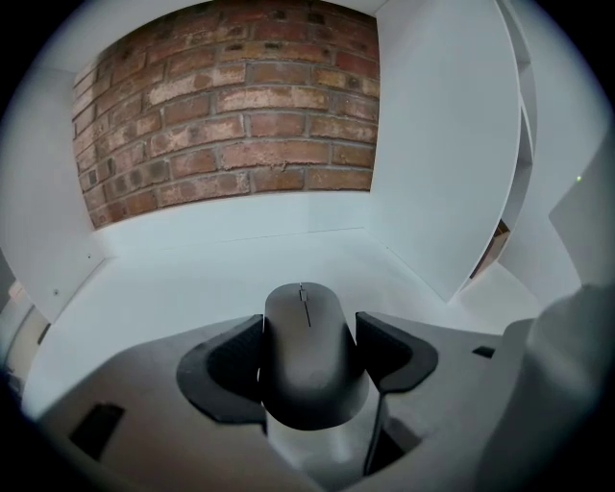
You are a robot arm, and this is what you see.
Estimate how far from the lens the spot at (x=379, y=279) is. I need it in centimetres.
approx. 18.2 cm
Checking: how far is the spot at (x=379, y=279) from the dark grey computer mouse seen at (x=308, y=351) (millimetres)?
approx. 144 mm
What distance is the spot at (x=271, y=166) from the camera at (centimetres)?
approx. 28.8 cm
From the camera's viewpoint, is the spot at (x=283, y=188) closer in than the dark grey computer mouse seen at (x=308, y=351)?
no
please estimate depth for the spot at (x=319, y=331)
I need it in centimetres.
approx. 8.6 cm
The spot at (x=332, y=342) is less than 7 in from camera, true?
yes
